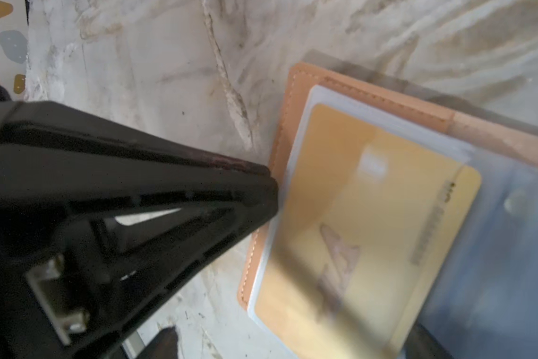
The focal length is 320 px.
the gold credit card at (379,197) forward distance from tips along the gripper's axis = 2.0 cm
L/R of the gold credit card w.r.t. gripper = right
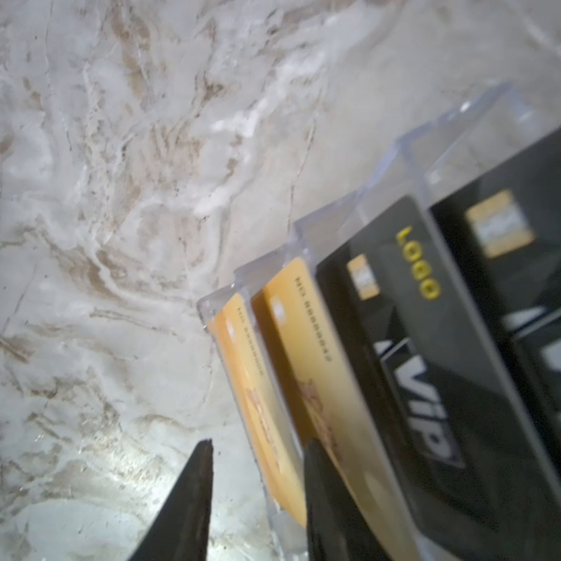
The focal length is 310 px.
the gold credit card at (288,283) forward distance from tips along the gripper's axis = 2.8 cm
